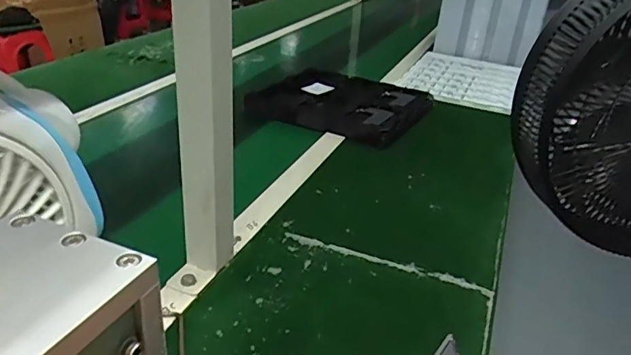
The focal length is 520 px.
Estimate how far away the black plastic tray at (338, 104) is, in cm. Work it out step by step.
Endpoints: (250, 93), (410, 127)
Physical size ≈ 34.2 cm
Size in pixels = sqrt((410 - 250)^2 + (127 - 93)^2) = 164 px
Depth = focal length * physical size / size in pixels = 520 * 34.2 / 164 = 108.4 cm
